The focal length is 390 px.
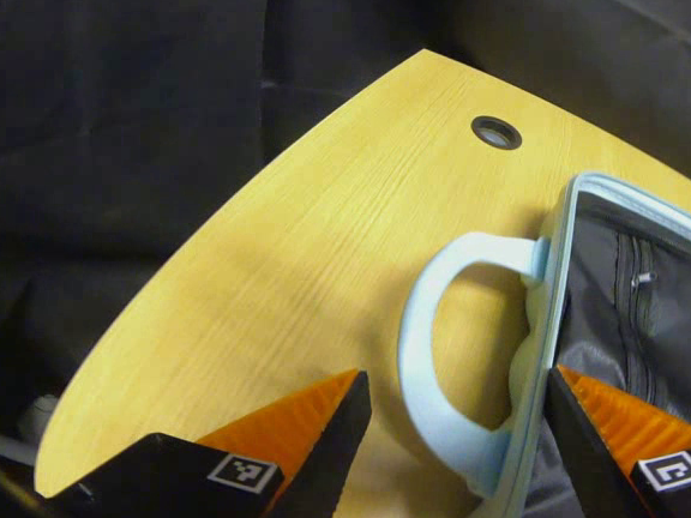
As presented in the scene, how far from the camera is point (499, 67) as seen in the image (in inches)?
14.92

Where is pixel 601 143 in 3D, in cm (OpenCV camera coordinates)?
(29.2, -15.3, 34.9)

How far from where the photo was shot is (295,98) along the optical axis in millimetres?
532

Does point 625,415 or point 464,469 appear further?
point 464,469

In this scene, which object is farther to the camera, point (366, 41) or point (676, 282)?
point (366, 41)

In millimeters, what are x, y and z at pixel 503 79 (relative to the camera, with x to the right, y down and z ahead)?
(182, -252, 389)

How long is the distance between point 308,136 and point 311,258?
4.79 inches

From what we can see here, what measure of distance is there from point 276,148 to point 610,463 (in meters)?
0.603

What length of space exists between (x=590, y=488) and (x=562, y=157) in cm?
34.5

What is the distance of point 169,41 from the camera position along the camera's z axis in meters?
0.351

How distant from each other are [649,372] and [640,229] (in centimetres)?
12.5

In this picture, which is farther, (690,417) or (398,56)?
(398,56)

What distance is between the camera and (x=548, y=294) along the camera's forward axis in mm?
154

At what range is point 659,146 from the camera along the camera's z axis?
1.108 feet

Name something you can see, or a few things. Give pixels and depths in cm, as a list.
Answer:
- small light-blue suitcase [658,344]: 16.3 cm
- wooden table [275,285]: 20.0 cm
- pale carry handle [426,384]: 13.5 cm

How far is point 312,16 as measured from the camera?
414mm

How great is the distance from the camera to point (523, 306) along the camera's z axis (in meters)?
0.210

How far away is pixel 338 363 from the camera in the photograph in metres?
0.180
